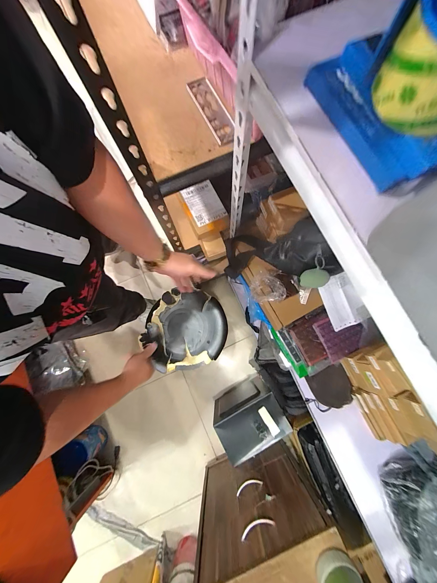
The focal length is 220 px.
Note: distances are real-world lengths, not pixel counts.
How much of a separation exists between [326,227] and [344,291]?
0.42 meters

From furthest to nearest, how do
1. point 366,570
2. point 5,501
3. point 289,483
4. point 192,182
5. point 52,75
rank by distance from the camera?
point 289,483, point 366,570, point 5,501, point 192,182, point 52,75

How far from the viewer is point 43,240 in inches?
10.19

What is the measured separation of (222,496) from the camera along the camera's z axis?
3.087 ft

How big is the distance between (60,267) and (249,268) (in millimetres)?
444

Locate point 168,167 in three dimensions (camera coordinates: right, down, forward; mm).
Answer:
(-93, -231, 416)

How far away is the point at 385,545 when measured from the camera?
0.57 meters

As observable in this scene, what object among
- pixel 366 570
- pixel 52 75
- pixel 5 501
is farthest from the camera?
pixel 366 570

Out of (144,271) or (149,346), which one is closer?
(149,346)

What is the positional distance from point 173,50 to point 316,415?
97.7 centimetres

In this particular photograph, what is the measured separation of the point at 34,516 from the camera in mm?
516

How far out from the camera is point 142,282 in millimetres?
1346

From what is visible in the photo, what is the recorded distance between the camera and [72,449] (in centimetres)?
99.1

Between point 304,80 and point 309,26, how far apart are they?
74 mm

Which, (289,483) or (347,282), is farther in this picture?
(289,483)

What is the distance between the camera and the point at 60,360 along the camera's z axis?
110.2 centimetres

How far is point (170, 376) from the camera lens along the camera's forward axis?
1.25 meters

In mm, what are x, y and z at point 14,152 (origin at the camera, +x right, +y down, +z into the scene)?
(-184, -125, 201)

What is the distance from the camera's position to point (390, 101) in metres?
0.17

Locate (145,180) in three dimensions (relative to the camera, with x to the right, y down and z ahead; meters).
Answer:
(-0.129, -0.196, 0.395)

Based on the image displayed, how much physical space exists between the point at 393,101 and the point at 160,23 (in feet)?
1.89

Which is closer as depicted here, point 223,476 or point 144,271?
point 223,476

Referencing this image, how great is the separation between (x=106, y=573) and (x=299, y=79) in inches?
73.58
